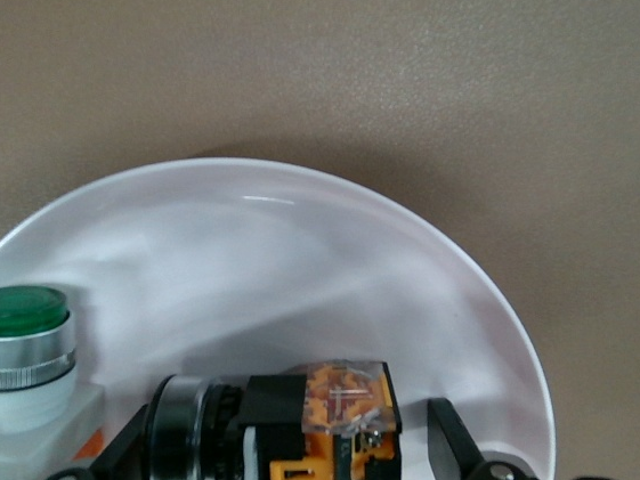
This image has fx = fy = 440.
What's the distance to the point at [77, 185] from the camera position?
About 0.135 m.

If I'm looking through this camera, how far away is the point at [232, 343]?
About 0.140 m.

How far is the point at [21, 51] from me, looking through this camera?
About 0.127 m.

how far away is the point at [25, 141] from the point at [21, 51]
About 0.025 m.

Please report the distance between the lens and the point at [25, 141].
About 0.132 m.

